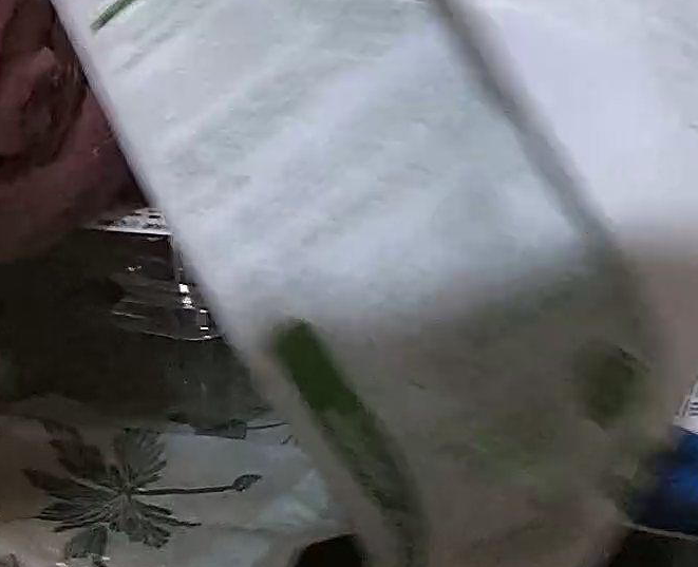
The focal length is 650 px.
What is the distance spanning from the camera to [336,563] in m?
0.08

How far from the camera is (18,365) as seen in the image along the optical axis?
0.16m

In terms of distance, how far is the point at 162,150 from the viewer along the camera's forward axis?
0.09 metres

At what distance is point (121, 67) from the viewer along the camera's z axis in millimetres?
86
